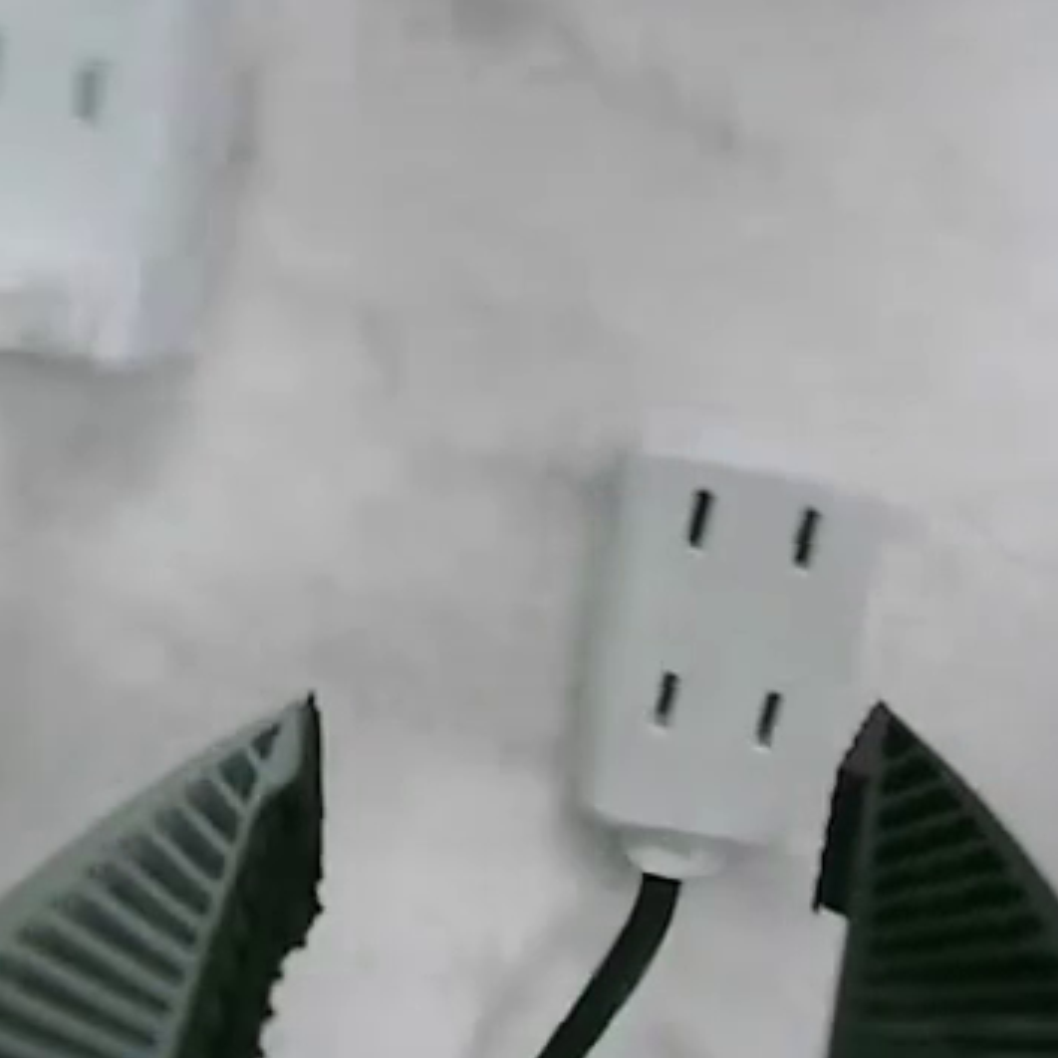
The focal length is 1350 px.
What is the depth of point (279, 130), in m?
0.17
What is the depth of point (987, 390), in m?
0.16
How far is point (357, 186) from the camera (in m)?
0.17
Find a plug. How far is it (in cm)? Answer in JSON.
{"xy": [739, 563], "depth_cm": 15.7}
